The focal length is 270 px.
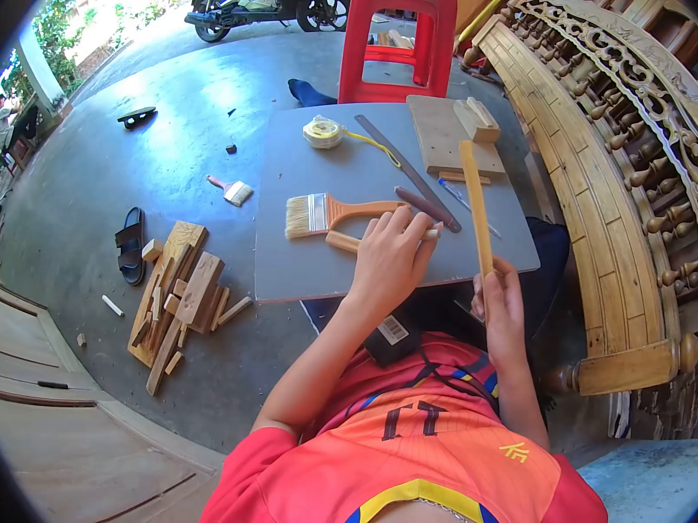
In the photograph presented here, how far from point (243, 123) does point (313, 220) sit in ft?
2.307

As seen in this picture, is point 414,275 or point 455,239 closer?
point 414,275

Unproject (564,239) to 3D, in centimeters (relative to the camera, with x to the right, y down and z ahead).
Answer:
(53.3, -5.6, 50.7)

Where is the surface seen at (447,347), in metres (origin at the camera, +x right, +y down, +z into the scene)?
(0.148, 0.130, 0.373)

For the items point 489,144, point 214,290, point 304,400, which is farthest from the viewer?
point 214,290

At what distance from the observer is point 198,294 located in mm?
528

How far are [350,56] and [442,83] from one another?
0.283 meters

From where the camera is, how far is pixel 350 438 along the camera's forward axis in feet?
0.900

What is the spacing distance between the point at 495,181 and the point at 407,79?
82.2 cm

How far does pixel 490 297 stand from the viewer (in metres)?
0.281

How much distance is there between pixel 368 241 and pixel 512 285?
197 mm

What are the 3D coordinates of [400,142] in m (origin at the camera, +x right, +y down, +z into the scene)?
(0.093, -0.222, 0.458)

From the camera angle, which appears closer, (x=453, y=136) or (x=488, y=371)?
(x=488, y=371)

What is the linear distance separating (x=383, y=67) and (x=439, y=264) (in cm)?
108.1

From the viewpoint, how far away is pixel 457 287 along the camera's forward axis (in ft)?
1.393

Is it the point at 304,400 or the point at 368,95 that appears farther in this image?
the point at 368,95

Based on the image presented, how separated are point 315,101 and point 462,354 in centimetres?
82.7

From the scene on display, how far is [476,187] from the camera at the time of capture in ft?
0.898

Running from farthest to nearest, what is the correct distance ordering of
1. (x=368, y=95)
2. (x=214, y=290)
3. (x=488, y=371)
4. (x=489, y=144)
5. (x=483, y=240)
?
(x=368, y=95) > (x=214, y=290) > (x=489, y=144) > (x=488, y=371) > (x=483, y=240)

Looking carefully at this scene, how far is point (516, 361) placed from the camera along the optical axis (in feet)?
0.891

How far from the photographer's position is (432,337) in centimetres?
38.1

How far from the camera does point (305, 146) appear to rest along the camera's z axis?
0.452m

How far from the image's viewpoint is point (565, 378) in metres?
0.391
